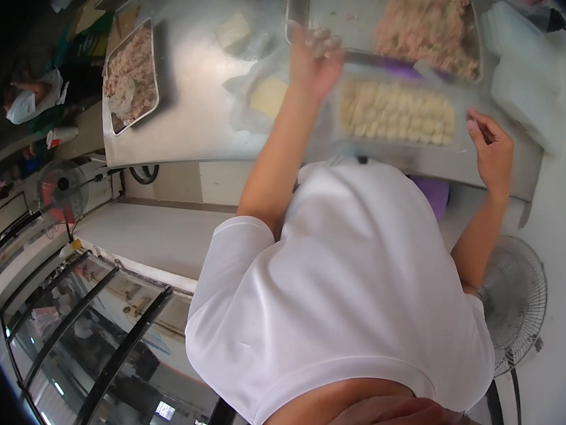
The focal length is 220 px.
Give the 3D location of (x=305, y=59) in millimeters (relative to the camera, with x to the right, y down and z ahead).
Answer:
(26, -219, 253)

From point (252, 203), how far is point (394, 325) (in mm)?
292

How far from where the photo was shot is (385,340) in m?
0.142

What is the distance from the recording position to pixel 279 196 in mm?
373

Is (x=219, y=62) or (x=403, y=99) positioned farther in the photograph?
(x=219, y=62)

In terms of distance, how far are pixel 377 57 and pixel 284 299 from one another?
0.549 m

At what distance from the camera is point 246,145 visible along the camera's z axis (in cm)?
60.3

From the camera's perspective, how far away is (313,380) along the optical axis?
0.432 ft

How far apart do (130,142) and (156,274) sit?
0.639m

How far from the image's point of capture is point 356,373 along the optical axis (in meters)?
0.126

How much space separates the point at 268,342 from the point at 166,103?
738mm

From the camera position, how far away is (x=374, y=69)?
407 millimetres

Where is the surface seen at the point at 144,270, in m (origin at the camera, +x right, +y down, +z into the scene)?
(-0.755, 0.296, 0.973)

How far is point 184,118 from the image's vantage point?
1.972ft

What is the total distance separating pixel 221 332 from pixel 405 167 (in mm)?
558

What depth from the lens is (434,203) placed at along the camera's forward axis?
95.3cm

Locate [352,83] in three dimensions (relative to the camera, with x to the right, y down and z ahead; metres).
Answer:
(0.156, -0.307, 0.429)

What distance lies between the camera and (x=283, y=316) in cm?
17.3

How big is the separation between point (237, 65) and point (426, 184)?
3.229 feet
